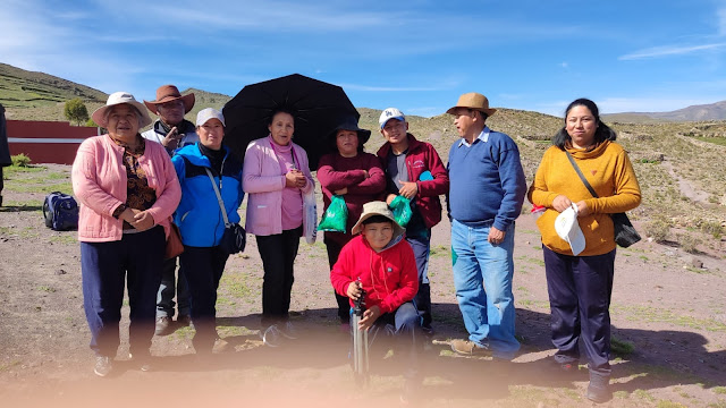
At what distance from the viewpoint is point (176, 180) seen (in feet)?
12.0

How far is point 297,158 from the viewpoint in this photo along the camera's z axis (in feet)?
13.9

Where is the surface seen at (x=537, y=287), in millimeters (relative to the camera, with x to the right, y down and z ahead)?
(2604, 1247, 7012)

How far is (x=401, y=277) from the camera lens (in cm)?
358

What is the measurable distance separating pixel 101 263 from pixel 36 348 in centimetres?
139

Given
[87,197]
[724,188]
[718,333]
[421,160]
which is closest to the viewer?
[87,197]

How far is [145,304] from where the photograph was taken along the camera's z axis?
367 cm

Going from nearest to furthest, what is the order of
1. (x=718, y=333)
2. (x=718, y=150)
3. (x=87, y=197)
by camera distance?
(x=87, y=197) < (x=718, y=333) < (x=718, y=150)

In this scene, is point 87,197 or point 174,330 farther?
point 174,330

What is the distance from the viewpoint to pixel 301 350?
4293mm

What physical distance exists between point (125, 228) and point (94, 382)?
3.98ft

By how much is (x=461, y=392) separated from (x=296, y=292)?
3.10m

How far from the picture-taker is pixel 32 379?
3.56 meters

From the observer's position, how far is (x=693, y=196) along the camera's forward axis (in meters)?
21.2

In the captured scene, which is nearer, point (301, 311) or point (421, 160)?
point (421, 160)

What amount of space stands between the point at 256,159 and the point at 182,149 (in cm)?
62

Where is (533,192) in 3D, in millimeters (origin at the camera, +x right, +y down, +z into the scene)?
(1377, -96, 3783)

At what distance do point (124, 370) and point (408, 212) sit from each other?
264 cm

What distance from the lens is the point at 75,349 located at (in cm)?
412

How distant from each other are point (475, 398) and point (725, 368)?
8.13 feet

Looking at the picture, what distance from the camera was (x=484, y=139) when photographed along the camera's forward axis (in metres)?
3.91

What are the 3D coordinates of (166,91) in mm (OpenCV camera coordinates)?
(-1882, -1079, 4484)

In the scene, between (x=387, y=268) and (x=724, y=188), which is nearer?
(x=387, y=268)
